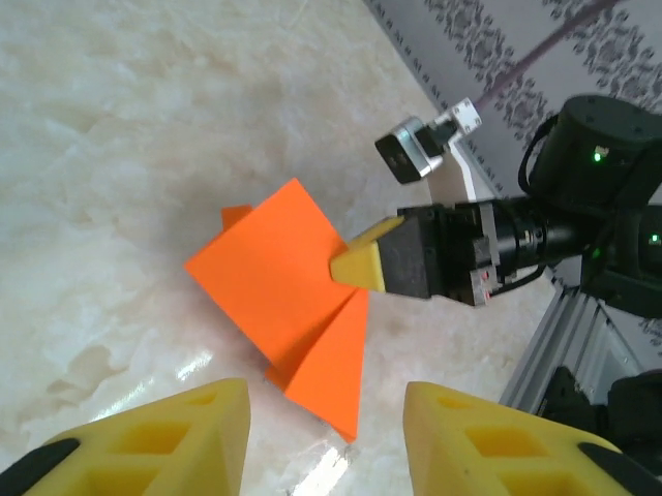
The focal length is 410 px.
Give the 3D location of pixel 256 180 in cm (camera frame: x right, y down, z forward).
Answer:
(-6.6, -6.8, 39.1)

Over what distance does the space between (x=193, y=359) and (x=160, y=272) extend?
7.0cm

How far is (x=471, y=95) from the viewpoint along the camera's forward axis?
2.278 ft

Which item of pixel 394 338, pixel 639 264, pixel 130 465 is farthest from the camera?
pixel 394 338

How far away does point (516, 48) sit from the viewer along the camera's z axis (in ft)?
2.043

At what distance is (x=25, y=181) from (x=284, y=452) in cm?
27.1

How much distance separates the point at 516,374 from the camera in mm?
510

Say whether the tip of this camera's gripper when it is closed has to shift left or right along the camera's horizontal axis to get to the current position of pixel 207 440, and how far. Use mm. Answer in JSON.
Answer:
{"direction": "left", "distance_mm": 20}

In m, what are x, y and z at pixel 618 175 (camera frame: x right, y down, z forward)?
(0.181, -0.047, 0.249)

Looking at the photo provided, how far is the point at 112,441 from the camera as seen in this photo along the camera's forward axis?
0.065 metres

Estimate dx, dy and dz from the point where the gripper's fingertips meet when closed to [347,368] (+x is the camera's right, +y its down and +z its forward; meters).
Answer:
(0.015, 0.044, 0.180)

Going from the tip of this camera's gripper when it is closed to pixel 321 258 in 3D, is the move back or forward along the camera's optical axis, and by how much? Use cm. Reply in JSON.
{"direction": "forward", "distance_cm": 17.3}

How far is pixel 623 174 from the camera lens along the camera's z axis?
247 mm

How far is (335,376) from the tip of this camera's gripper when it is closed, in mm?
182

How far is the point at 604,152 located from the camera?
0.238 metres

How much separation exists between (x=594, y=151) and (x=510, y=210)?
0.059 metres

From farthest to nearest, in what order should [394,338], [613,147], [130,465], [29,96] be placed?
[394,338] > [29,96] > [613,147] > [130,465]

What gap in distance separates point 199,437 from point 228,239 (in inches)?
7.34

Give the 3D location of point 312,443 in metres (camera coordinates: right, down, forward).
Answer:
(-0.009, 0.155, 0.327)

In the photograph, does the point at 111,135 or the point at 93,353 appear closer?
the point at 93,353

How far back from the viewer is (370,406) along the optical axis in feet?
1.218

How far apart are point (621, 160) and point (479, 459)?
25.2 centimetres

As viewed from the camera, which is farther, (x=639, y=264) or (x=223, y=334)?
(x=223, y=334)

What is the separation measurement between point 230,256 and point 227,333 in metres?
0.100

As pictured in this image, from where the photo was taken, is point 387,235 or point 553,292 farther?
point 553,292

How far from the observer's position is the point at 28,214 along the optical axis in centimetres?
27.2

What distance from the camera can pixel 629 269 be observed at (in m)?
0.259
